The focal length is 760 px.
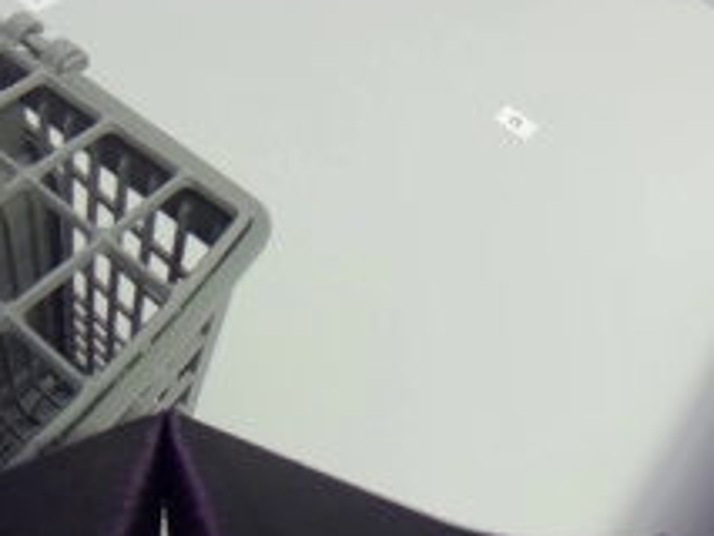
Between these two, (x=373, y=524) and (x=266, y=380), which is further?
(x=266, y=380)

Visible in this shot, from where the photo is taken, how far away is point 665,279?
1.009 ft

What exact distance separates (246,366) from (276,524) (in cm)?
17.9

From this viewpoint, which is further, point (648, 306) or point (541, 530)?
point (648, 306)

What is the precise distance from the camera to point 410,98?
338 millimetres

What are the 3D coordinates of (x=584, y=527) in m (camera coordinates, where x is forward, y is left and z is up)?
(0.231, -0.077, -0.083)

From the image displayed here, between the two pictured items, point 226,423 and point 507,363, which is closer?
point 226,423

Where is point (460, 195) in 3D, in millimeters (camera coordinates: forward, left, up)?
(307, -43, 28)

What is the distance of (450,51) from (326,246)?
0.484 feet

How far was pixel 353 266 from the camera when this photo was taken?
27.2 cm

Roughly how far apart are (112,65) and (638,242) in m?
0.240

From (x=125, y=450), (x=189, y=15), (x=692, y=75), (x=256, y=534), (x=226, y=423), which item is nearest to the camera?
(x=256, y=534)

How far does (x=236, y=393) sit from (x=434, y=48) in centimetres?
21.3

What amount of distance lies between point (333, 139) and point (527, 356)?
0.118 m

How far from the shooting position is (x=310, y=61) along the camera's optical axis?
338mm

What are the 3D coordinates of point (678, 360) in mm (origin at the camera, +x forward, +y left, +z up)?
(282, -129, -36)

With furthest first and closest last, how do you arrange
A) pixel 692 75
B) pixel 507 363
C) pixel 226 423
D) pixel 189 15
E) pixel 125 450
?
pixel 692 75
pixel 189 15
pixel 507 363
pixel 226 423
pixel 125 450

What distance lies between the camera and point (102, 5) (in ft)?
1.094

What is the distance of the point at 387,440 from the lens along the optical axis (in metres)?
0.234

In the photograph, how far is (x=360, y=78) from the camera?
339mm

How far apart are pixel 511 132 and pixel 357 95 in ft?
0.238

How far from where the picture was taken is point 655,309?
296mm

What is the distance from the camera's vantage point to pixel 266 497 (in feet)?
0.222
